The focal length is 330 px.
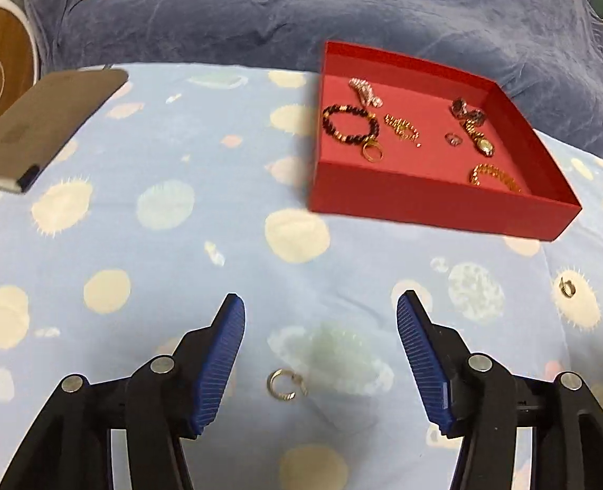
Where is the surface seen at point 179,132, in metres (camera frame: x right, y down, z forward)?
(-0.116, -0.103, 0.280)

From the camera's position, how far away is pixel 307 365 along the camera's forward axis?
0.17 metres

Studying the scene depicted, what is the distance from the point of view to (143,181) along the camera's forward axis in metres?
0.24

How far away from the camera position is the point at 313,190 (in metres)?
0.22

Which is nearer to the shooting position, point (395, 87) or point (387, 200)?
point (387, 200)

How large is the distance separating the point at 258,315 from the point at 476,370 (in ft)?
0.45

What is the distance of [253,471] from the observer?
13.6cm

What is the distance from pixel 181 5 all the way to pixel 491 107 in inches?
30.15

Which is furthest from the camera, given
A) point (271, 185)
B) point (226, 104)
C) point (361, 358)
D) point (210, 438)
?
point (226, 104)

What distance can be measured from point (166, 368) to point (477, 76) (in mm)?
455

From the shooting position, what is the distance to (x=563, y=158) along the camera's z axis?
348 mm

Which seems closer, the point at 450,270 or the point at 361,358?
the point at 361,358

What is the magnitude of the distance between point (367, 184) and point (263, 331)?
0.377ft

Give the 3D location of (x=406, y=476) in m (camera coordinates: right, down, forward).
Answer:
(0.053, 0.126, 0.137)

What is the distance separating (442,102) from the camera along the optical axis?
37.3 cm

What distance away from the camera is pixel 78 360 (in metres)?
0.15

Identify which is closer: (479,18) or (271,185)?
(271,185)

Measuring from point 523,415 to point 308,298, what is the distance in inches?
5.81

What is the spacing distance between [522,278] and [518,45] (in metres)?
0.94

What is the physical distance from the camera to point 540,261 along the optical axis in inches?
9.18

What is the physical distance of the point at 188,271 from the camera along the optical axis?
201 millimetres

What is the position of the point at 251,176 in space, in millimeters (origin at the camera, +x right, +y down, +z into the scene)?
(-40, -54, 255)

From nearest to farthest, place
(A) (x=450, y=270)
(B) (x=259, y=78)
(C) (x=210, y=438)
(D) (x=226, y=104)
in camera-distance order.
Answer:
(C) (x=210, y=438)
(A) (x=450, y=270)
(D) (x=226, y=104)
(B) (x=259, y=78)
